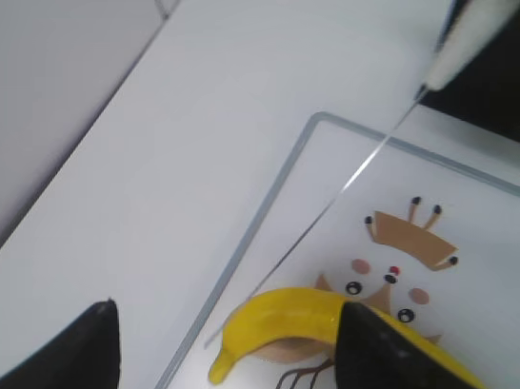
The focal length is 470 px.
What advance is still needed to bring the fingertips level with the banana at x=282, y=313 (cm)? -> 16.9 cm.
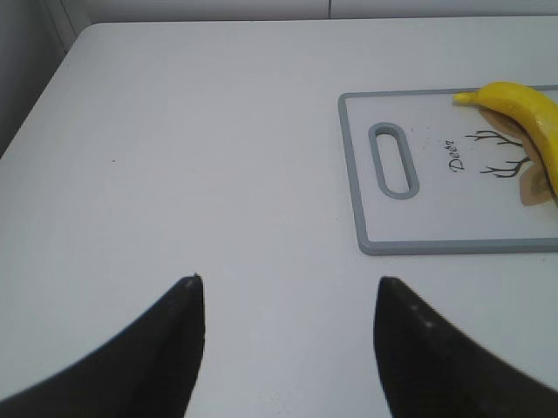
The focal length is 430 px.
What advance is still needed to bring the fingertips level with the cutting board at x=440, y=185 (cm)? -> 30.7 cm.
